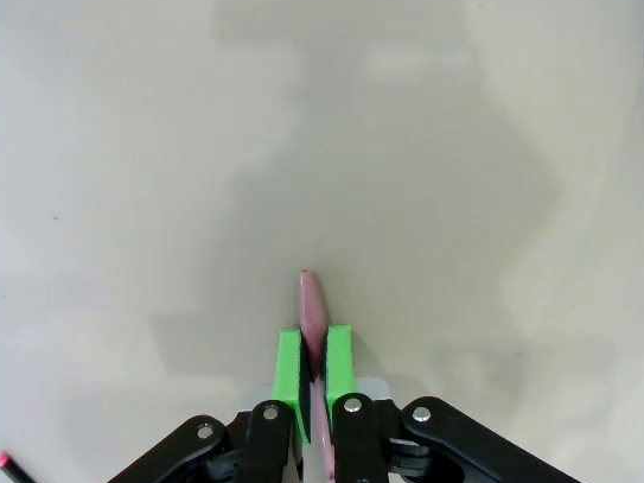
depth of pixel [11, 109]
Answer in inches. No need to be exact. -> 5 inches.
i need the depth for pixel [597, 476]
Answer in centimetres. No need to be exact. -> 19 centimetres.
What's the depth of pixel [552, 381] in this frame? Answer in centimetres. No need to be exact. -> 16 centimetres.
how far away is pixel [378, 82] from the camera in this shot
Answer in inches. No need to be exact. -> 5 inches.
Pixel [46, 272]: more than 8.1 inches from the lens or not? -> No.
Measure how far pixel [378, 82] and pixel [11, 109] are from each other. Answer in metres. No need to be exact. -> 0.14 metres.
